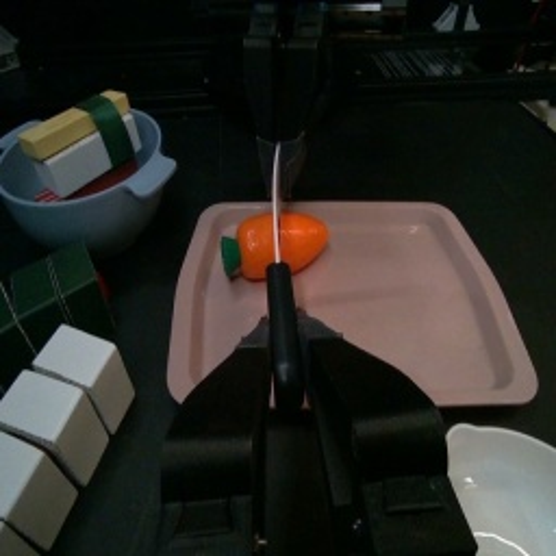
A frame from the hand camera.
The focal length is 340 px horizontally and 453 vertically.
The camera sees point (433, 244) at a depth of 30.6 centimeters.
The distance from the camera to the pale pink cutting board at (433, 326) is 25.1 centimeters.
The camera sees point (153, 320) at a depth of 26.4 centimeters.
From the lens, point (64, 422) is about 16.3 centimeters away.
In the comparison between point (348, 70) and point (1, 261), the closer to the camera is point (1, 261).
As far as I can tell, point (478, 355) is 23.3 centimeters from the camera.
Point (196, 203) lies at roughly 36.2 centimeters from the camera.
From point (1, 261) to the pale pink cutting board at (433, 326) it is 37.8 centimeters.
